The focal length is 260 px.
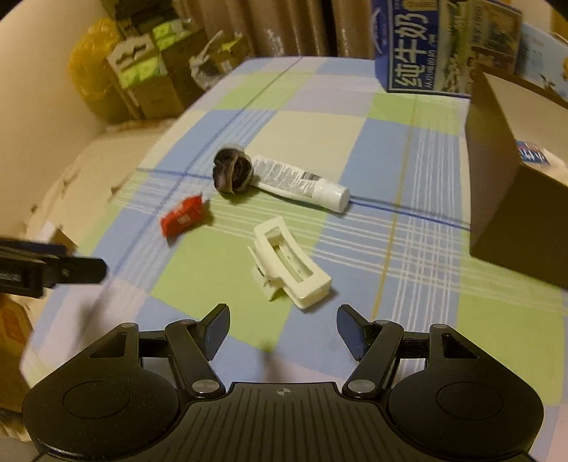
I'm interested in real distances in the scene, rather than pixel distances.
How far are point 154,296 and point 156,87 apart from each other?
1.065 m

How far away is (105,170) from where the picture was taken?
952 millimetres

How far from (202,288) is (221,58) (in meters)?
1.029

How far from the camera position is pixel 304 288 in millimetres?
203

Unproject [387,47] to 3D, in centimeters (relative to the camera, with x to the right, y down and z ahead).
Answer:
(16.8, -32.0, 32.0)

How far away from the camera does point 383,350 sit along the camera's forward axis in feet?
0.240

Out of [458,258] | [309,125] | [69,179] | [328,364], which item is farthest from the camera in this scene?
[69,179]

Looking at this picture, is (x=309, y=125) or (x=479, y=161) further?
(x=309, y=125)

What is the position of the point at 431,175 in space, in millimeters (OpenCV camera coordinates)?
(177, -84, 278)

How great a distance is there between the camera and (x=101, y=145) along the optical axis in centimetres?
112.4

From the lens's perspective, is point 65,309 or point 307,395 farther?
point 65,309

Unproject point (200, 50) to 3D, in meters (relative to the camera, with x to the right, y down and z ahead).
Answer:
(-0.398, -0.930, 0.982)

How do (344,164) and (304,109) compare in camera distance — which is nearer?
(344,164)

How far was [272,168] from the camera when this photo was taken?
0.309m

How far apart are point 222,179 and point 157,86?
3.261ft

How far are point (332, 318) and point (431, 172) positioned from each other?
214 millimetres

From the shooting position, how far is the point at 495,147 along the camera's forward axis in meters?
0.172

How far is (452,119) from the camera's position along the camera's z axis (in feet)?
1.084

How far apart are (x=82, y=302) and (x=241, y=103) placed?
42.2 cm

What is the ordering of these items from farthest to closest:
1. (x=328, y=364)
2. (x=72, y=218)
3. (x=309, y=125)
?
1. (x=72, y=218)
2. (x=309, y=125)
3. (x=328, y=364)

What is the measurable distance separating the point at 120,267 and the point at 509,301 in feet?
1.398

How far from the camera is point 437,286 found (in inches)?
8.22

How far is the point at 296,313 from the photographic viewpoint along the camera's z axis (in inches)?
8.69
